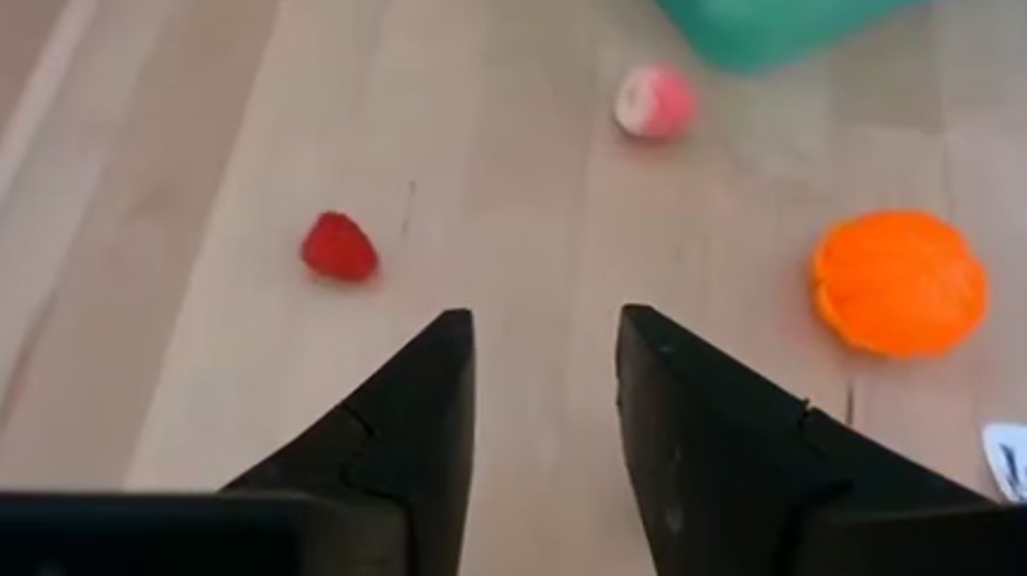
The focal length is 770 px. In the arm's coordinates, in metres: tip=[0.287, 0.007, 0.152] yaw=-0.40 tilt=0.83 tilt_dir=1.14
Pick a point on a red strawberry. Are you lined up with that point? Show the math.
Red strawberry: at (337, 245)
Spot straight below the gripper: (477, 493)
Error right in the picture ≈ -0.048 m
Error up in the picture ≈ 0.080 m
Picture right, in the arm's axes = (cos(yaw), sin(yaw)) = (cos(-0.40), sin(-0.40)) = (0.921, -0.389)
Picture up, in the arm's axes = (-sin(yaw), cos(yaw)) = (0.389, 0.921)
Move = error right * picture right + error up * picture up = -0.048 * (0.921, -0.389) + 0.080 * (0.389, 0.921) = (-0.013, 0.092) m
New position = tip + move = (0.287, 0.007) + (-0.013, 0.092) = (0.274, 0.099) m
Length of the move = sqrt((-0.013)^2 + 0.092^2) = 0.093 m
Lined up (within 0.02 m)? 0.093 >= 0.02, so no
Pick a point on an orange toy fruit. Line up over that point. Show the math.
Orange toy fruit: at (902, 285)
Spot straight below the gripper: (477, 493)
Error right in the picture ≈ 0.136 m
Error up in the picture ≈ 0.059 m
Picture right, in the arm's axes = (cos(yaw), sin(yaw)) = (cos(-0.40), sin(-0.40)) = (0.921, -0.389)
Picture up, in the arm's axes = (-sin(yaw), cos(yaw)) = (0.389, 0.921)
Move = error right * picture right + error up * picture up = 0.136 * (0.921, -0.389) + 0.059 * (0.389, 0.921) = (0.148, 0.001) m
New position = tip + move = (0.287, 0.007) + (0.148, 0.001) = (0.435, 0.008) m
Length of the move = sqrt(0.148^2 + 0.001^2) = 0.148 m
Lined up before the move (within 0.02 m)? 0.148 >= 0.02, so no
